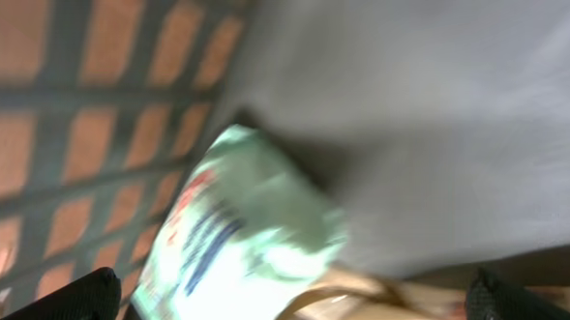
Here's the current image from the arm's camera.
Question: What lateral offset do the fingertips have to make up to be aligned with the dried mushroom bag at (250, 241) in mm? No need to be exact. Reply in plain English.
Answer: Should be 14 mm left.

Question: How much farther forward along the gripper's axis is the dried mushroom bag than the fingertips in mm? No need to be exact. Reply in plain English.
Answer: Close to 34 mm.

